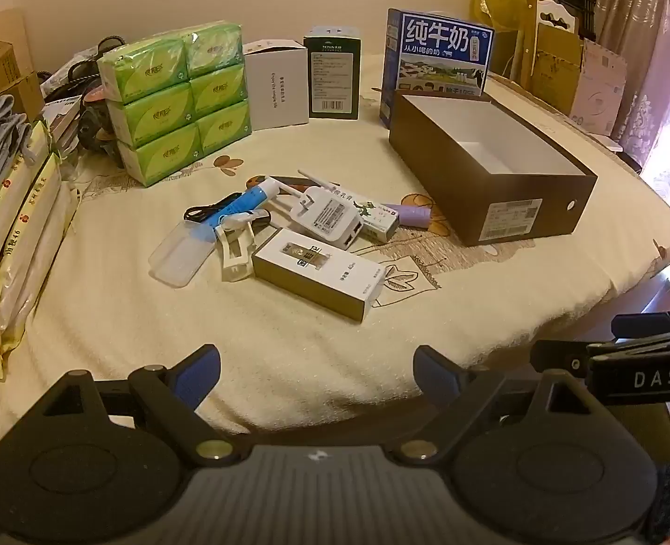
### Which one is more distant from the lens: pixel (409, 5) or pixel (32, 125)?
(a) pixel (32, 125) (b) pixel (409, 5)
(b) pixel (409, 5)

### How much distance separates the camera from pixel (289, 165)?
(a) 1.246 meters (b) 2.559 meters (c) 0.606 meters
(c) 0.606 meters

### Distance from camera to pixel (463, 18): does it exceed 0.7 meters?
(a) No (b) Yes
(b) Yes

